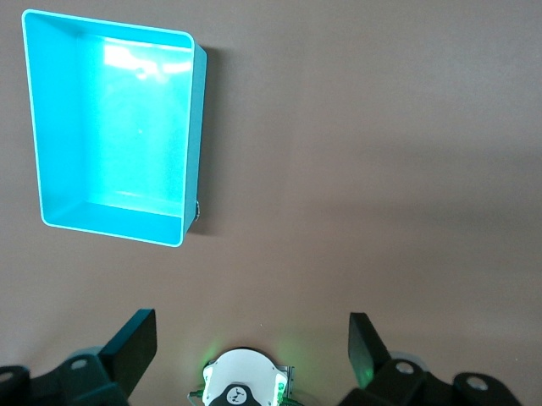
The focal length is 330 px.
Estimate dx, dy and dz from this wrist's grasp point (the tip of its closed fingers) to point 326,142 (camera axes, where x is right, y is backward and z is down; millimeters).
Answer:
(101, -402, -173)

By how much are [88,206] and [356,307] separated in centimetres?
56.1

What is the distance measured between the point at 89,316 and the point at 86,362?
28.90 inches

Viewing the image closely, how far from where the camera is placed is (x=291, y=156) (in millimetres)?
579

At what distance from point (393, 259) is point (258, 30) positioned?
1.541ft

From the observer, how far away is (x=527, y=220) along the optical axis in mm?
585

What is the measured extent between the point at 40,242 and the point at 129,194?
233mm

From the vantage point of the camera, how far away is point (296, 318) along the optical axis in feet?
2.24

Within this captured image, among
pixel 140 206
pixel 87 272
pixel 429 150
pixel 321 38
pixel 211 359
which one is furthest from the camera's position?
pixel 211 359

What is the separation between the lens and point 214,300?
0.68 meters

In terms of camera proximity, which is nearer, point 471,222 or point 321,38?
point 321,38

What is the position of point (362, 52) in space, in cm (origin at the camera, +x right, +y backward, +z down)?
(14.0, -51.8, -24.6)

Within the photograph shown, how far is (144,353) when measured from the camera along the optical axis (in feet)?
0.45

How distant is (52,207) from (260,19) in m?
0.47

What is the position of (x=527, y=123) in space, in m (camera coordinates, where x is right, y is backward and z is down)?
(0.416, -0.534, -0.137)

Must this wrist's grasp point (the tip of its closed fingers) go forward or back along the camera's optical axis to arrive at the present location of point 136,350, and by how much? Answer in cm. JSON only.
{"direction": "back", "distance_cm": 3.6}

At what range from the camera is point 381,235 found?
24.15 inches

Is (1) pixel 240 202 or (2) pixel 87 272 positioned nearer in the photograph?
(1) pixel 240 202

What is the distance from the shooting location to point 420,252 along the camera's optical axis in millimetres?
619

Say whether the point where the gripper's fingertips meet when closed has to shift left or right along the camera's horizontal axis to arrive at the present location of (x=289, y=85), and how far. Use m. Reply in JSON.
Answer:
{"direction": "right", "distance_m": 0.036}

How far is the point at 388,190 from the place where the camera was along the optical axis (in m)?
0.59

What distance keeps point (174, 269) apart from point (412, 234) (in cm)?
47.0

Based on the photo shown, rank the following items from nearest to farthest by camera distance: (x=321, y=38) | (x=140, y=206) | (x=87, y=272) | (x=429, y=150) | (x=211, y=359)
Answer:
(x=321, y=38), (x=429, y=150), (x=140, y=206), (x=87, y=272), (x=211, y=359)

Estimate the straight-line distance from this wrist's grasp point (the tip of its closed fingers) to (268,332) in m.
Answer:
0.57

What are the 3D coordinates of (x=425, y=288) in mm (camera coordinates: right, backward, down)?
(299, -642, 160)

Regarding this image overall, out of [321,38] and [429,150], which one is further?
[429,150]

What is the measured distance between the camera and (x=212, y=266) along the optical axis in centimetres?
65.8
